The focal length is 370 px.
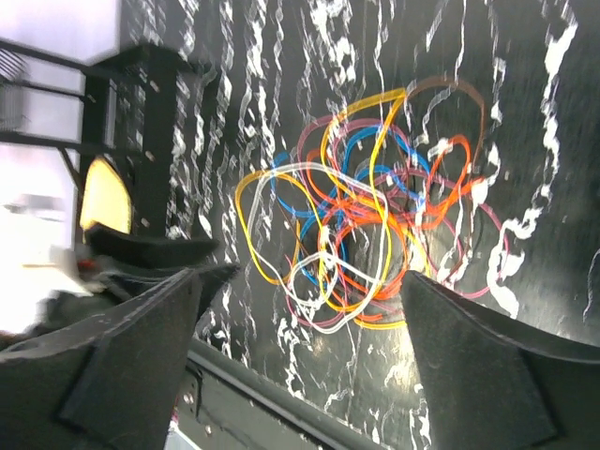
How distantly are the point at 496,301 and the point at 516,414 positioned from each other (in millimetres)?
246

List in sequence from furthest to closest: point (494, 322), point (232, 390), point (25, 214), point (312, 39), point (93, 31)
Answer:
point (93, 31)
point (232, 390)
point (312, 39)
point (25, 214)
point (494, 322)

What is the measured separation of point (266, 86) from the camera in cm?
44.1

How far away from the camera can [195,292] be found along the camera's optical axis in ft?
0.472

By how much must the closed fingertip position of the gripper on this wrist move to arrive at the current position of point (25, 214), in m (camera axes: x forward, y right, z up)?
(0.090, -0.182, 0.029)

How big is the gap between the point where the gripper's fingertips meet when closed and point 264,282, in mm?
311

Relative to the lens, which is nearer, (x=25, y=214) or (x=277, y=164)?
(x=25, y=214)

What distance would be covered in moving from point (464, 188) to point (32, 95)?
2.341 ft

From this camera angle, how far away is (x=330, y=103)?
1.258 feet

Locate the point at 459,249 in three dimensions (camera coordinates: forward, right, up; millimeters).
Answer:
(305, 130, -17)

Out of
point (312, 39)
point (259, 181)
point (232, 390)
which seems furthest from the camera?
point (232, 390)

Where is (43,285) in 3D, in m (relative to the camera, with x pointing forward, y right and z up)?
(0.247, -0.177, -0.038)

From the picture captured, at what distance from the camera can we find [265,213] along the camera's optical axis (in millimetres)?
449

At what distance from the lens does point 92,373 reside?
74 millimetres

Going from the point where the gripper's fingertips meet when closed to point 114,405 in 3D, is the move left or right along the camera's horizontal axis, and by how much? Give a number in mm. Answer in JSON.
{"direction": "left", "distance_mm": 41}

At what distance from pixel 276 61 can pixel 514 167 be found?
0.289 metres

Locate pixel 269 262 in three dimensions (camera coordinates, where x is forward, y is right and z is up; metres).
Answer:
(0.448, -0.041, -0.041)

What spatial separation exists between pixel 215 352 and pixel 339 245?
271mm

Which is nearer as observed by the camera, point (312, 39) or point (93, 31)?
point (312, 39)

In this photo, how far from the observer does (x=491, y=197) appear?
0.946ft

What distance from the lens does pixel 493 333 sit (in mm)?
82

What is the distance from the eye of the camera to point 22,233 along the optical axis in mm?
240

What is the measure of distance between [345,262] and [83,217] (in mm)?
561

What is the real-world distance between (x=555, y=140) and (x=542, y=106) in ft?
0.088

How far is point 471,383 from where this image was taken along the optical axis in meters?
0.088

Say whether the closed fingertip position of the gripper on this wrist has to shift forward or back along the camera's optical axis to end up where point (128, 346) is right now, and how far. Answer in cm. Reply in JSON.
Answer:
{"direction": "back", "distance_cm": 6.0}

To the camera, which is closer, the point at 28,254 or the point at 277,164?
the point at 28,254
